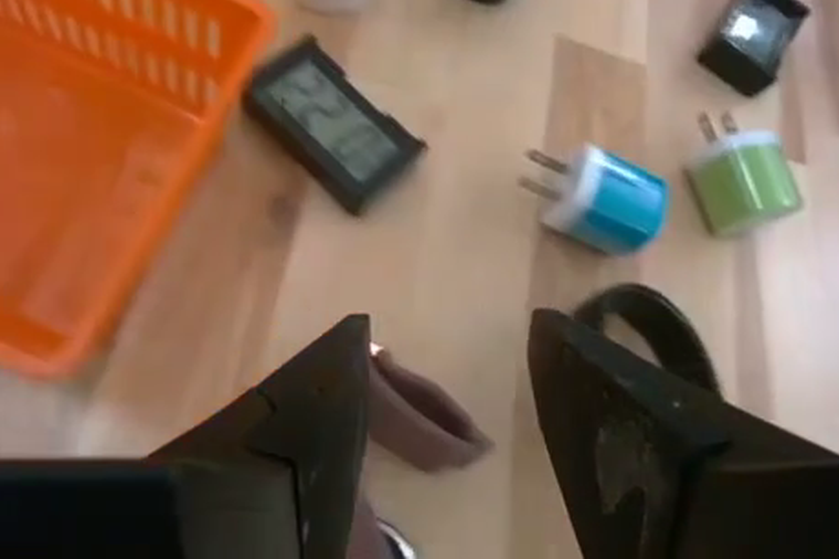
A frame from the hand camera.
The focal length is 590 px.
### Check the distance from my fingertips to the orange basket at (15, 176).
Roughly 15.9 centimetres.

